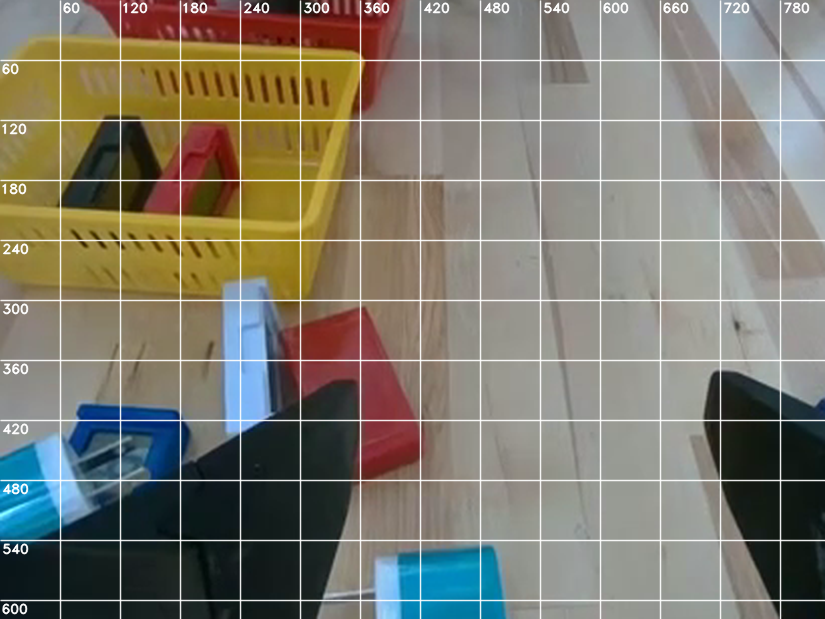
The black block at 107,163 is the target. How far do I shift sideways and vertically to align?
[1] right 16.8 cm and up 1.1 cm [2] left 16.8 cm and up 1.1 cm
2
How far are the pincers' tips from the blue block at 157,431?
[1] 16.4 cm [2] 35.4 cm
1
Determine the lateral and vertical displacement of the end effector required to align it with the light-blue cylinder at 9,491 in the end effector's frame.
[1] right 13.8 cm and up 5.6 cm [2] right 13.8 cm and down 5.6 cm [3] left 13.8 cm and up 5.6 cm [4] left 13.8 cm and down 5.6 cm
4
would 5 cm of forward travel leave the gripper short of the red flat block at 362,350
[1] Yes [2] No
1
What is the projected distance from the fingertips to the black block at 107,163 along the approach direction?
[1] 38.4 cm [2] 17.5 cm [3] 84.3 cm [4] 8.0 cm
2
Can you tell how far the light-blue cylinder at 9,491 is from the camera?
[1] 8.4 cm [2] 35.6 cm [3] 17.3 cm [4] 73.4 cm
3
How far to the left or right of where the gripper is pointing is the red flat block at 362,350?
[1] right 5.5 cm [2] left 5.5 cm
2
